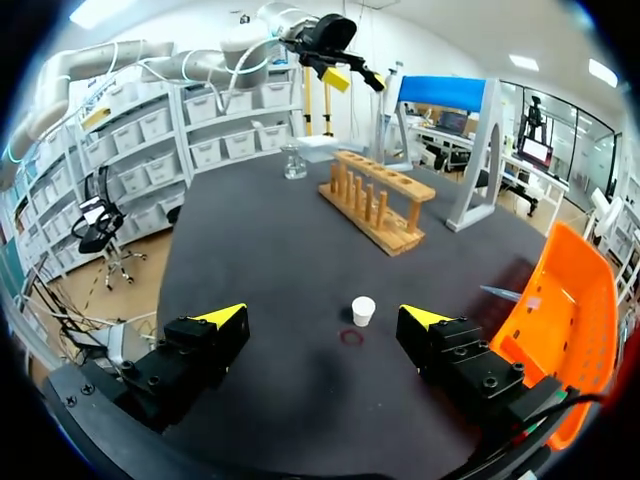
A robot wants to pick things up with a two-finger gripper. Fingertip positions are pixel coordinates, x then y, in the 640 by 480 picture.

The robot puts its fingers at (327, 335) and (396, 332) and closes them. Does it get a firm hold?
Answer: No

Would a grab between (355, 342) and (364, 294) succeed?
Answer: Yes

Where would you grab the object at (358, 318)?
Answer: [[341, 314], [382, 319]]

